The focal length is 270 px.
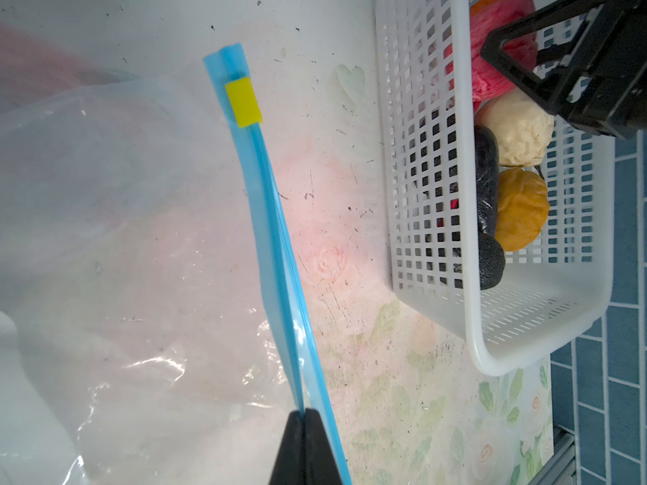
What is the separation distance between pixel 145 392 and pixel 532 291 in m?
0.384

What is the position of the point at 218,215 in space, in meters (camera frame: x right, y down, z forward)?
(-0.079, -0.018, 0.197)

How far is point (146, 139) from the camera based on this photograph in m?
0.174

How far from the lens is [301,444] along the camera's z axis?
0.065 metres

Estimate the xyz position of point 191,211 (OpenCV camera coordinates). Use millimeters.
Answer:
(-94, -20, 186)

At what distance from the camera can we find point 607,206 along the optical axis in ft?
1.019

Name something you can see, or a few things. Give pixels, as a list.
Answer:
- yellow slider [243,102]

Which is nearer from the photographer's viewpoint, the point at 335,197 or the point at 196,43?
the point at 196,43

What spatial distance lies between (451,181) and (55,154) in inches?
9.85

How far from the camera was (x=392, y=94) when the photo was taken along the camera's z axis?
268 millimetres

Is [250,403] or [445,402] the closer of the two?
[250,403]

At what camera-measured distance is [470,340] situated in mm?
193

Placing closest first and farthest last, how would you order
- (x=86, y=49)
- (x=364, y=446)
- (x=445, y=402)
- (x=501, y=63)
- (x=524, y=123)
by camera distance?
(x=86, y=49) < (x=501, y=63) < (x=364, y=446) < (x=524, y=123) < (x=445, y=402)

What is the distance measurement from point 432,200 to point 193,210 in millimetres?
182

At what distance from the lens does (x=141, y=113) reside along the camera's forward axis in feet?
0.568

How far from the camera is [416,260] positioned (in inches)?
9.85

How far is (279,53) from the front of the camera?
228 millimetres

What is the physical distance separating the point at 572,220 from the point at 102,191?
17.70 inches
